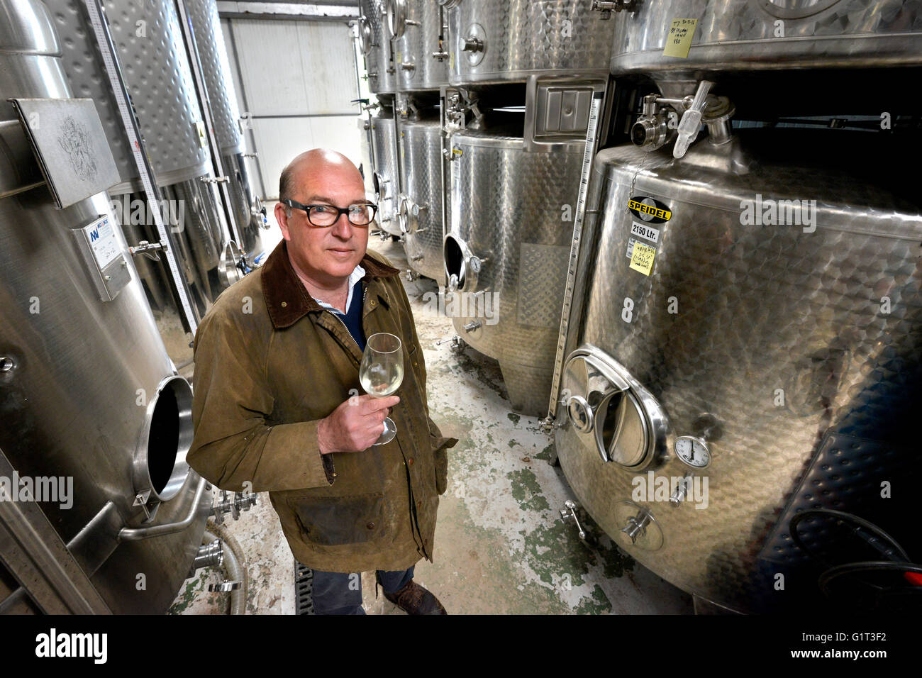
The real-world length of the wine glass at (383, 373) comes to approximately 192 mm.
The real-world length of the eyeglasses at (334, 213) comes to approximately 166 mm.
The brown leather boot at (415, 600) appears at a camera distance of 1318 mm.
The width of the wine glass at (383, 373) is 76 mm.
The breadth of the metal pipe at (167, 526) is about 25 mm.
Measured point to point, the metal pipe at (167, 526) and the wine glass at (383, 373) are 615 mm apart.
